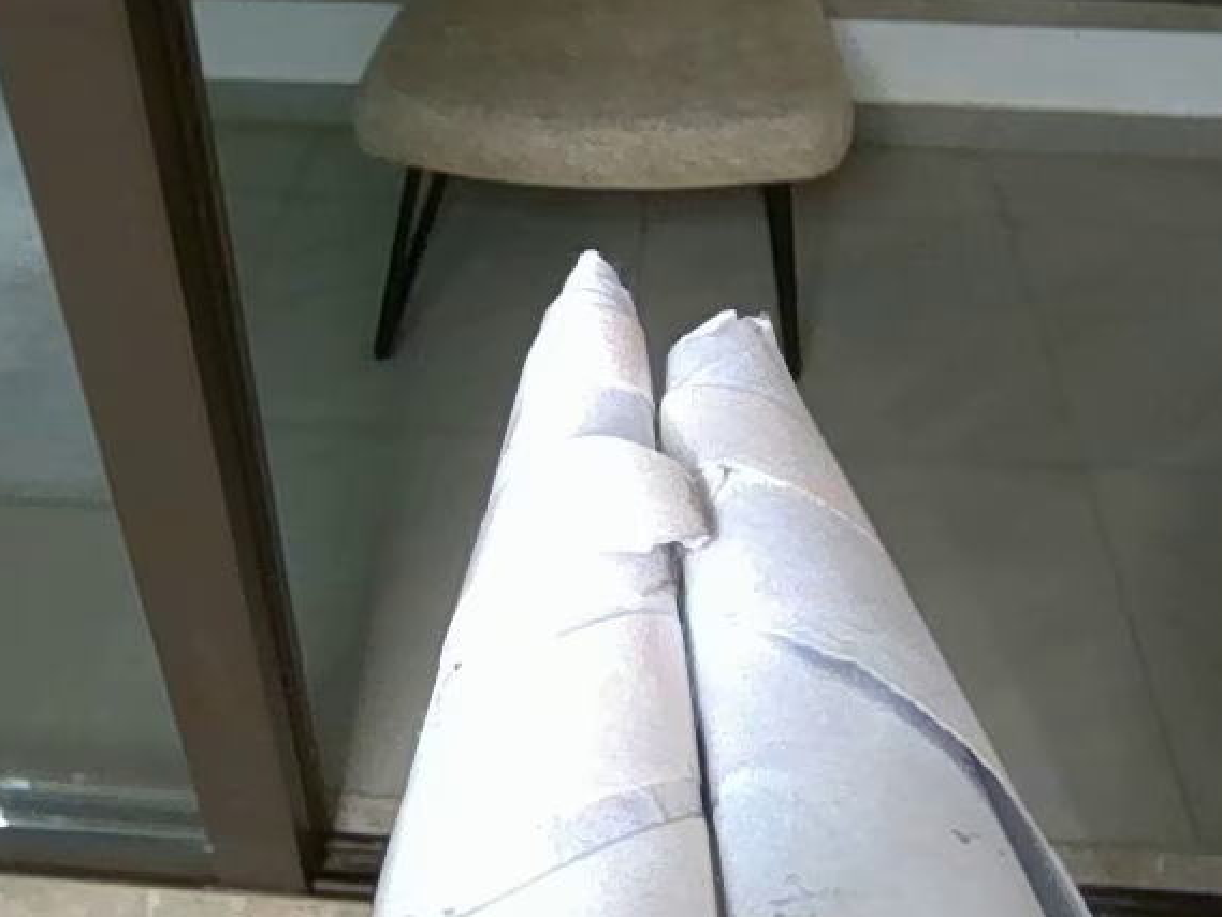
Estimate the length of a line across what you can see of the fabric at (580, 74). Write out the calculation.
Real size ≈ 62.1 cm
Edge pixels: (369, 69), (848, 82)
Size in pixels = √((848 - 369)² + (82 - 69)²) = 479 px
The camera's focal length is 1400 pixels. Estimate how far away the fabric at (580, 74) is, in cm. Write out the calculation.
Depth = focal length × real size / size in pixels = 1400 × 62.1 / 479 = 181.5 cm
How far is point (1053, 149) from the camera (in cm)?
232.0
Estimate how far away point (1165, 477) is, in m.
1.798
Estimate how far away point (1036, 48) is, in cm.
234.3
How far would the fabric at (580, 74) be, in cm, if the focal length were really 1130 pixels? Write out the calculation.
Depth = focal length × real size / size in pixels = 1130 × 62.1 / 479 = 146.5 cm
